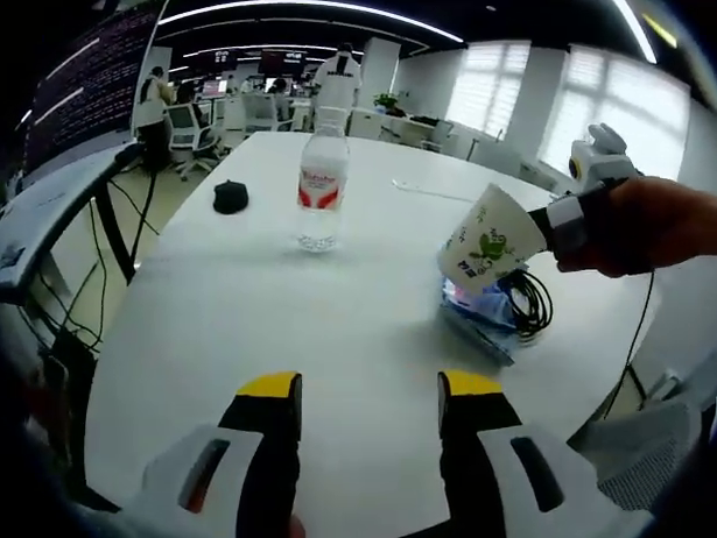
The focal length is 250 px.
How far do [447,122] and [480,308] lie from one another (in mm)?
3395

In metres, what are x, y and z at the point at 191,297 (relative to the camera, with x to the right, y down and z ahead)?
(-0.181, 0.031, 0.222)

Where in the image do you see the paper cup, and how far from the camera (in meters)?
[487,241], 0.168 meters

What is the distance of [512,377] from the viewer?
209 mm

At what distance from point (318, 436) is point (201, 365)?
0.116 metres

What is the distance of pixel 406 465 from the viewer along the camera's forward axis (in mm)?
140

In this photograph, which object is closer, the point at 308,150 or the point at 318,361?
the point at 318,361

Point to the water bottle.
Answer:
(321, 186)

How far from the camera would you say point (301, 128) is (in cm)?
255.1

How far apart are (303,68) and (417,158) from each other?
9.112 ft

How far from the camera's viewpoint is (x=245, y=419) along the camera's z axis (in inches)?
2.73

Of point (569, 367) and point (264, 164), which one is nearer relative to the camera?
point (569, 367)

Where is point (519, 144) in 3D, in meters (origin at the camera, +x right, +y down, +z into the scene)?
(2.110, -1.648, 2.444)

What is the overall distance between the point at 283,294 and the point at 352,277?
8.4 centimetres

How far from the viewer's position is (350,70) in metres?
2.026

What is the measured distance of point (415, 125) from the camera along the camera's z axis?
3.133m

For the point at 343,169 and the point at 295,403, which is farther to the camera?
the point at 343,169

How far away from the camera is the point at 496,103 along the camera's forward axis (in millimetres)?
2718

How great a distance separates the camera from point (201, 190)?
1.333 feet
